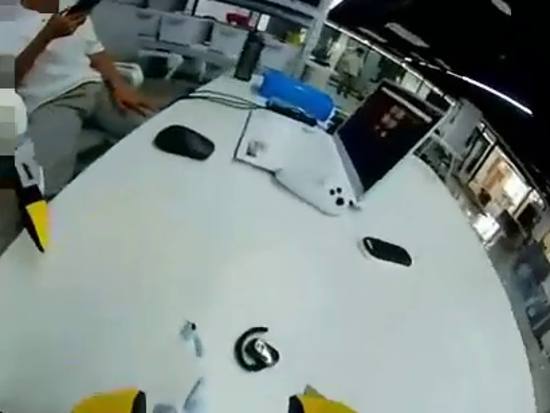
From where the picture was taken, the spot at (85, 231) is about 258 millimetres away.
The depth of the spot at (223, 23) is 1699 millimetres.
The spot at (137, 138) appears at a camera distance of 442 millimetres.
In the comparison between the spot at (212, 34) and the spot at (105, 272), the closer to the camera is the spot at (105, 272).
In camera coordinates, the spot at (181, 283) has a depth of 262 millimetres.
